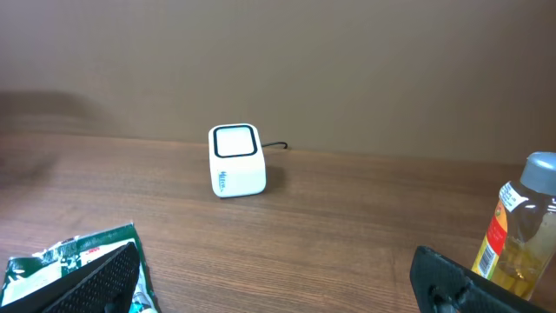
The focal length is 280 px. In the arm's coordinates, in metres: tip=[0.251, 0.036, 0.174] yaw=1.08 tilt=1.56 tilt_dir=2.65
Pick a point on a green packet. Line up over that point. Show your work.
Green packet: at (31, 272)
Spot straight below the gripper: below the image
Error right in the image ≈ -0.287 m
Error up in the image ≈ 0.168 m
Image right, in the arm's axes = (cos(yaw), sin(yaw)) = (cos(1.08), sin(1.08)) = (0.471, 0.882)
Image up, in the arm's axes = (-sin(yaw), cos(yaw)) = (-0.882, 0.471)
Move = error right · image right + error up · image up = -0.287 · (0.471, 0.882) + 0.168 · (-0.882, 0.471) = (-0.283, -0.174) m
Target = tip + move = (0.251, 0.036) + (-0.283, -0.174) = (-0.032, -0.138) m
Distance to move = √((-0.283)² + (-0.174)²) = 0.332 m
Already lined up (within 0.02 m)? 0.332 ≥ 0.02, so no
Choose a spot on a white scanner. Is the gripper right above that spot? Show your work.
White scanner: at (238, 172)
Spot straight below the gripper: below the image
Error right in the image ≈ -0.061 m
Error up in the image ≈ 0.331 m
Image right, in the arm's axes = (cos(yaw), sin(yaw)) = (cos(1.08), sin(1.08)) = (0.471, 0.882)
Image up, in the arm's axes = (-sin(yaw), cos(yaw)) = (-0.882, 0.471)
Move = error right · image right + error up · image up = -0.061 · (0.471, 0.882) + 0.331 · (-0.882, 0.471) = (-0.321, 0.102) m
Target = tip + move = (0.251, 0.036) + (-0.321, 0.102) = (-0.070, 0.138) m
Distance to move = √((-0.321)² + 0.102²) = 0.337 m
Lined up (within 0.02 m)? 0.337 ≥ 0.02, so no
